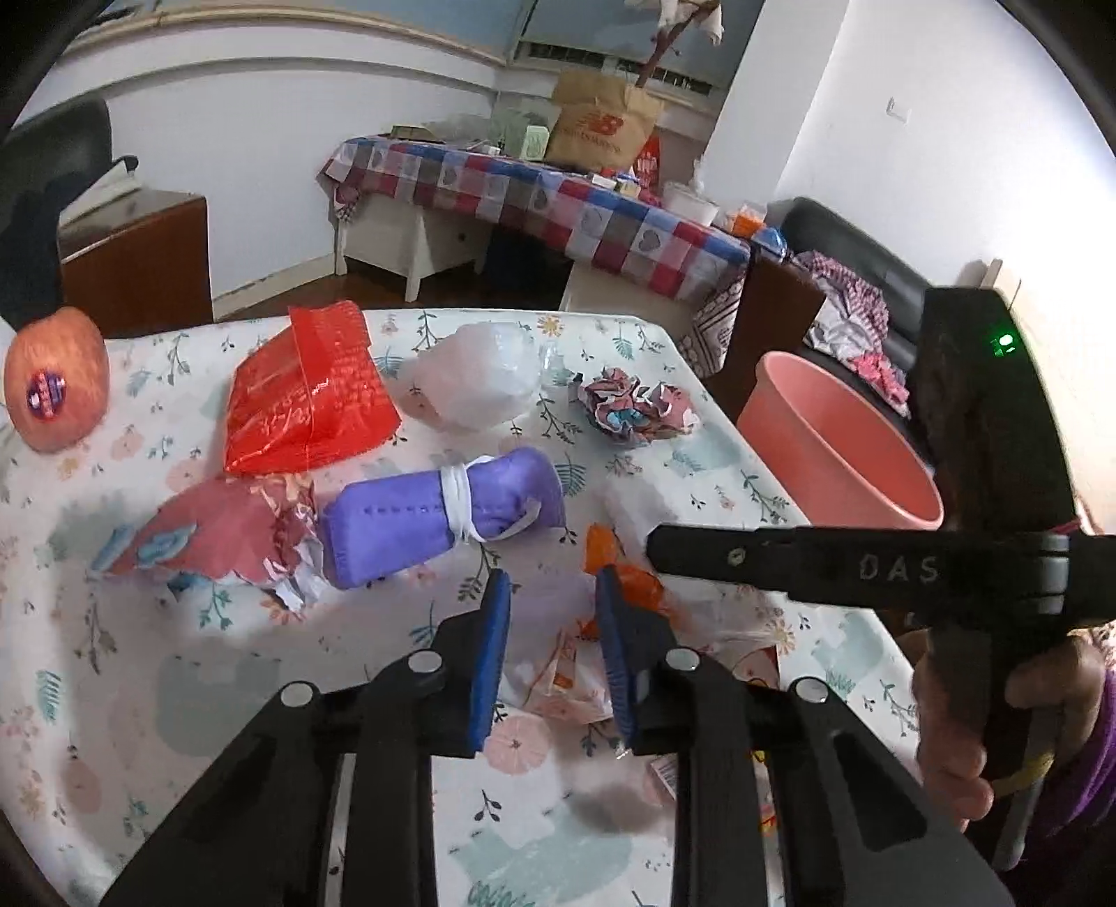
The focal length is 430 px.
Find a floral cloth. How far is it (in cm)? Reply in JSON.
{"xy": [567, 838], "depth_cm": 10.5}
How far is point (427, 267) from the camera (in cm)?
131.2
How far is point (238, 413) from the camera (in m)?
0.145
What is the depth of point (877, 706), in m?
0.161
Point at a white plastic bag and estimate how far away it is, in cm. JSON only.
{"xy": [482, 376], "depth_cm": 19.8}
